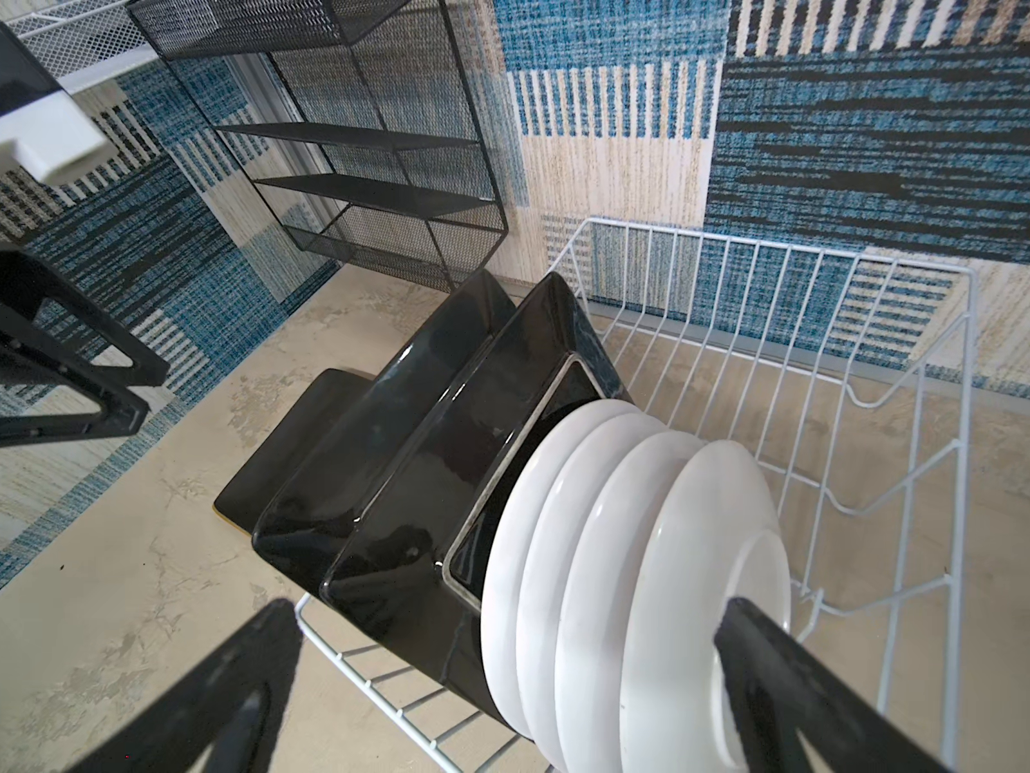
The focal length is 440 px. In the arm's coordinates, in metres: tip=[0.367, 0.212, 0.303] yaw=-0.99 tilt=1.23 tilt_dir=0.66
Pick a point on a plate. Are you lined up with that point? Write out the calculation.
Plate: at (604, 572)
Where the gripper would land, going straight down: (574, 725)
Error right in the picture ~ 0.023 m
Error up in the picture ~ 0.050 m
Picture right, in the arm's axes = (cos(yaw), sin(yaw)) = (cos(-0.99), sin(-0.99)) = (0.549, -0.836)
Picture up, in the arm's axes = (-sin(yaw), cos(yaw)) = (0.836, 0.549)
Move = error right * picture right + error up * picture up = 0.023 * (0.549, -0.836) + 0.050 * (0.836, 0.549) = (0.054, 0.008) m
New position = tip + move = (0.367, 0.212) + (0.054, 0.008) = (0.421, 0.220) m
Distance to move = sqrt(0.054**2 + 0.008**2) = 0.055 m
Lined up (within 0.02 m)? 0.055 >= 0.02, so no
